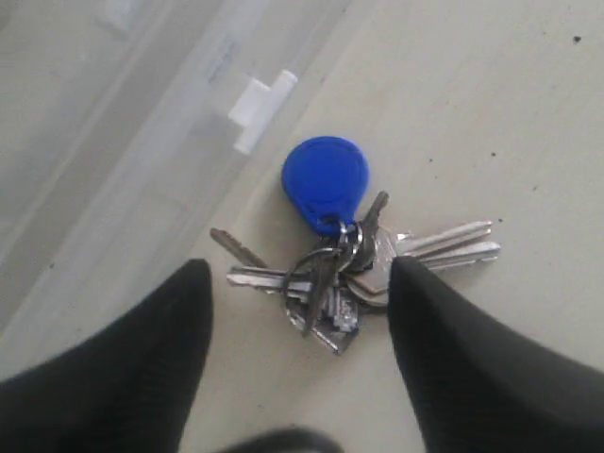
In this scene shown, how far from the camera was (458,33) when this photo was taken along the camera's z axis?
0.174 m

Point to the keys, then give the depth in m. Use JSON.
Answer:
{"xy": [353, 267], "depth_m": 0.159}

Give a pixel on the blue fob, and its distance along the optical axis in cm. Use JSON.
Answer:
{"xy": [326, 182], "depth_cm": 15.7}

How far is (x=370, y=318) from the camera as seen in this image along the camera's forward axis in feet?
0.529

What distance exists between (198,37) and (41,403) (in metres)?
0.158

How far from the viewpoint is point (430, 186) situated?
0.544 feet

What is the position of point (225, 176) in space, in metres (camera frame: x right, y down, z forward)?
(-0.029, -0.011, 0.179)

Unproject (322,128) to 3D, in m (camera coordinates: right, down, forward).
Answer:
(0.008, -0.029, 0.176)

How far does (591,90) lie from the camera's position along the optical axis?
163 millimetres

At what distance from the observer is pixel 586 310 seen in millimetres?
150

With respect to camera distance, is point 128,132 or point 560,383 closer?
point 560,383

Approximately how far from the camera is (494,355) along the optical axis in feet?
0.254

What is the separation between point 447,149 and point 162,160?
109 millimetres

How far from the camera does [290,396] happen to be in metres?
0.161

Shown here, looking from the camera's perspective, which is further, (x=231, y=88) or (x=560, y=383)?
(x=231, y=88)

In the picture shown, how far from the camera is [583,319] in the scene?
0.492ft

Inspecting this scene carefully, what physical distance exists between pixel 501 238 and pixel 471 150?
32 millimetres

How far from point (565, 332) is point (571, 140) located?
64mm
